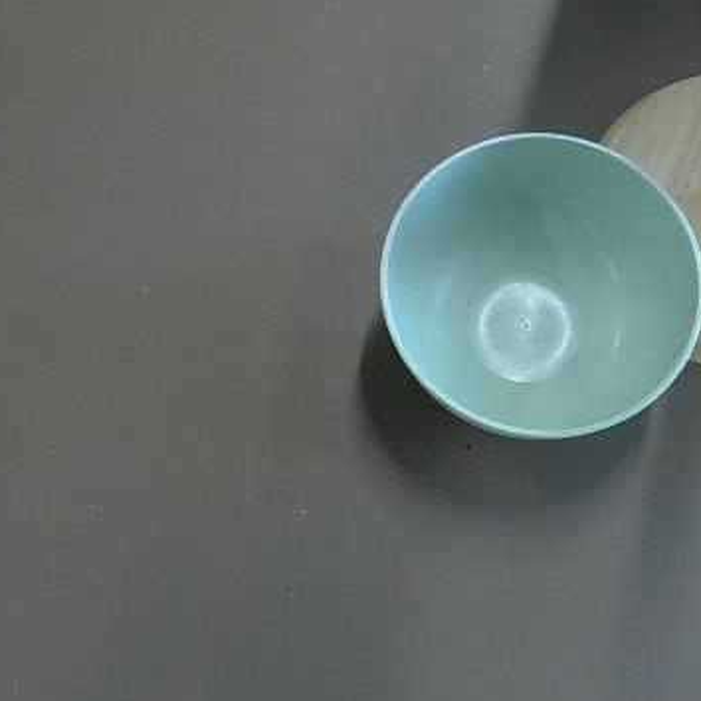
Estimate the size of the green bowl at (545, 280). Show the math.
Physical size ~ 13.3 cm
Edge pixels: (428, 173), (654, 398)
Size in pixels = sqrt((654 - 428)**2 + (398 - 173)**2) = 319 px
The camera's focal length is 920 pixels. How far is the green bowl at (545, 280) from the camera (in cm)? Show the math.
Depth = focal length * physical size / size in pixels = 920 * 13.3 / 319 = 38.4 cm
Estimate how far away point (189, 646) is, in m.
0.397
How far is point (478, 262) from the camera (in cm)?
42.0
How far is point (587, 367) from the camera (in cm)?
41.3
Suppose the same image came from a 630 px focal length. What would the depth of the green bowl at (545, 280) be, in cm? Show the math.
Depth = focal length * physical size / size in pixels = 630 * 13.3 / 319 = 26.3 cm
